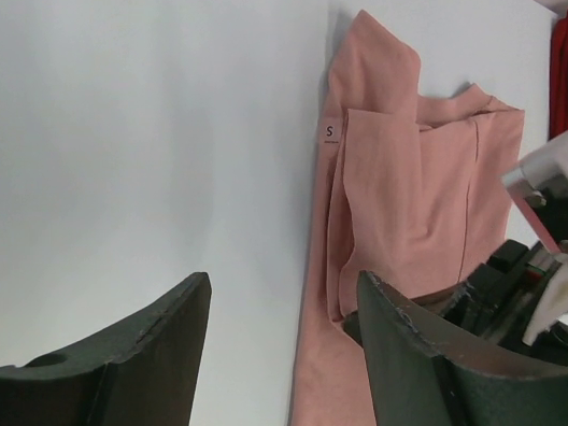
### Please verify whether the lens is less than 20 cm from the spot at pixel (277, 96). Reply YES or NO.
NO

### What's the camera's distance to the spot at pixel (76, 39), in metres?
0.218 m

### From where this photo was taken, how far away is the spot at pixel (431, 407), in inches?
3.0 in

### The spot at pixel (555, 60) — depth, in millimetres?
489 mm

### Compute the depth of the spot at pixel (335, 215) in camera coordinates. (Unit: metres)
0.299 m

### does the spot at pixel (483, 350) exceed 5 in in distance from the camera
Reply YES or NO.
NO

